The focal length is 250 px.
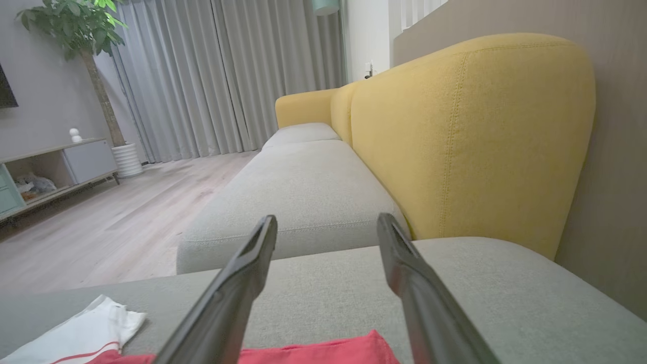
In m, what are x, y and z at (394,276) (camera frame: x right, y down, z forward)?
(0.024, 0.025, 0.084)

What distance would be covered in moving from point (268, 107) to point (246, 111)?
309mm

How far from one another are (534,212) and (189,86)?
3812 millimetres

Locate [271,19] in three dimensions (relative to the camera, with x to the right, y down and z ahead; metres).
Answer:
(-0.645, -2.236, 3.002)

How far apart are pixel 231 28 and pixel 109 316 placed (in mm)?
3648

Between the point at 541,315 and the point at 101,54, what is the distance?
14.083ft

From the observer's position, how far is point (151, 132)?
3.389 m

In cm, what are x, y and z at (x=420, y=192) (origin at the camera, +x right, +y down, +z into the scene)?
(21.4, -2.1, 55.3)

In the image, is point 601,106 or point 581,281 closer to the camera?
point 581,281

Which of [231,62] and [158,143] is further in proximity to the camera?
[158,143]

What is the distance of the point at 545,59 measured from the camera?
39.1 centimetres

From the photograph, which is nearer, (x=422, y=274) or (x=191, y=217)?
(x=422, y=274)

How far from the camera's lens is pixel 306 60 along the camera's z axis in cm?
319.2

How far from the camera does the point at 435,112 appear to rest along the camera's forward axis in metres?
0.467

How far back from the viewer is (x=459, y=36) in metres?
0.846

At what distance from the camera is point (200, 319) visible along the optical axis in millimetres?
62

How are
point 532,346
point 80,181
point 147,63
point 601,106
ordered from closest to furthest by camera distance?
point 532,346
point 601,106
point 80,181
point 147,63

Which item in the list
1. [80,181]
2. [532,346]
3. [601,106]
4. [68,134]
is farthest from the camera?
[68,134]

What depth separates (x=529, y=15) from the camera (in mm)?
566

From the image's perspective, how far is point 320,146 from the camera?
1.279 m

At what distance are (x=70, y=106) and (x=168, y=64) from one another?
121.4cm

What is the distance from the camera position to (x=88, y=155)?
7.259ft

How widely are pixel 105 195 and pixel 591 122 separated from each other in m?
3.089
